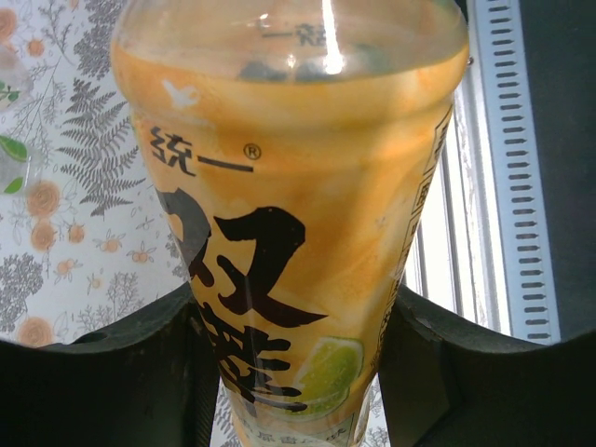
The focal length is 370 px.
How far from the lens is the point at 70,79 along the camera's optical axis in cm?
40.2

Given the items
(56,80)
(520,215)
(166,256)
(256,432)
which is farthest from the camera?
(56,80)

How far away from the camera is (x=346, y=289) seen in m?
0.069

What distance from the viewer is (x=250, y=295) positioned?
69mm

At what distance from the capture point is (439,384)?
0.073 meters

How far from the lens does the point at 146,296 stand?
1.210ft

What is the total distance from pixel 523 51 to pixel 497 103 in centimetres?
5.7

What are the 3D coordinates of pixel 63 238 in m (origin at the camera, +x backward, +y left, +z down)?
(-0.386, 0.246, 0.016)

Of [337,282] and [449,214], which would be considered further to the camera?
[449,214]

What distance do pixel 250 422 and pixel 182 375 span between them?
0.031m

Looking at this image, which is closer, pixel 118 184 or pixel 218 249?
pixel 218 249

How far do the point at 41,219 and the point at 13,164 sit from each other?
65mm

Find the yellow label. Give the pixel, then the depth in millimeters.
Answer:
(279, 279), 65 millimeters

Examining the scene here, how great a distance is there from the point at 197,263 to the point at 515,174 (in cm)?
35.0

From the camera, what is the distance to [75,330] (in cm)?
37.5

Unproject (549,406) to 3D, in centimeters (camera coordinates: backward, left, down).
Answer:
(-4.6, -3.2, 2.3)

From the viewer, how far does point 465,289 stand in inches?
13.10

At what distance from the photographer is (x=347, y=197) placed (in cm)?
5.6
